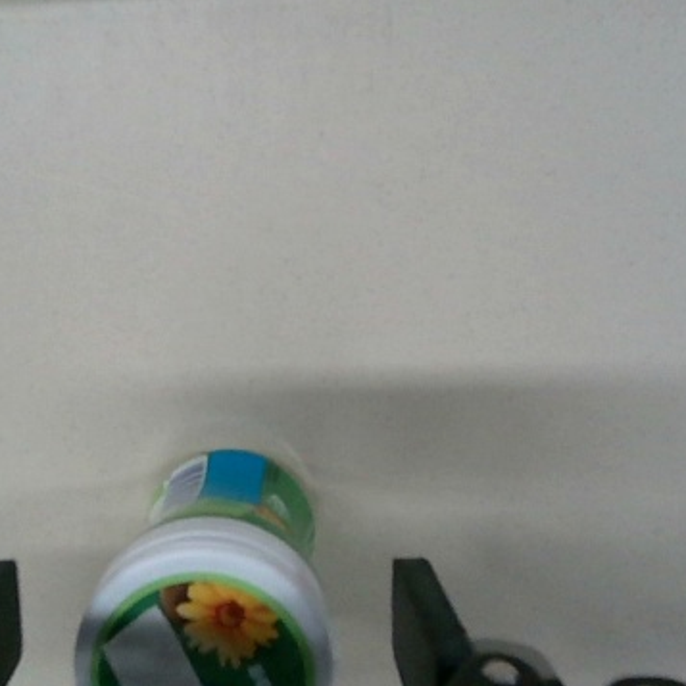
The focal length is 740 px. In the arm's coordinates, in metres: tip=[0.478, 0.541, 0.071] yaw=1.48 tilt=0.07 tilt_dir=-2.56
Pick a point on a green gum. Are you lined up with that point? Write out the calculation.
Green gum: pixel (206, 638)
Where the gripper would land: (208, 574)
Offset right in the picture ≈ 0.000 m
Offset up in the picture ≈ -0.011 m
Picture right, in the arm's axes = (cos(yaw), sin(yaw)) = (cos(1.48), sin(1.48)) = (0.091, 0.996)
Picture up, in the arm's axes = (-sin(yaw), cos(yaw)) = (-0.996, 0.091)
Move = offset right × picture right + offset up × picture up = 0.000 × (0.091, 0.996) + (-0.011) × (-0.996, 0.091) = (0.011, -0.001) m
New position = tip + move = (0.478, 0.541) + (0.011, -0.001) = (0.489, 0.540) m
Distance to move = √(0.011² + (-0.001)²) = 0.011 m
Lined up (within 0.02 m)? 0.011 < 0.02, so yes
